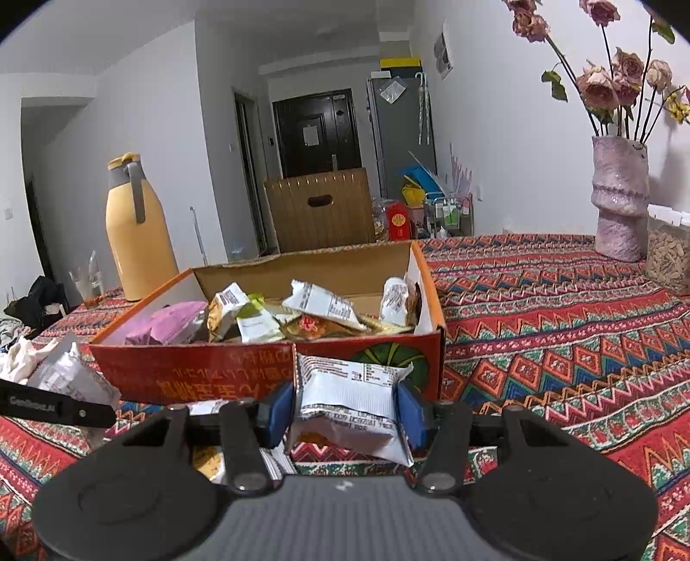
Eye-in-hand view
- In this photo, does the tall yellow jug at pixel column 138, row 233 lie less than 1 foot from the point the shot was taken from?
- Nope
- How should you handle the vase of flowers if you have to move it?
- Hold the vase steady and move it slowly upright.
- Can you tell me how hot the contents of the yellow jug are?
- No, I can't tell that from the photo.
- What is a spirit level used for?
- Checking whether a surface is level or upright.
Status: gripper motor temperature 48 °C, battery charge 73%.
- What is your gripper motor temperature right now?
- 48 °C
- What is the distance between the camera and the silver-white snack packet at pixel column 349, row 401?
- 0.4 feet
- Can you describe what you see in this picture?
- A gripper holds a silvery-white packet in front of an open box of wrapped packets on a patterned cloth, with a yellow jug and a vase of flowers nearby.
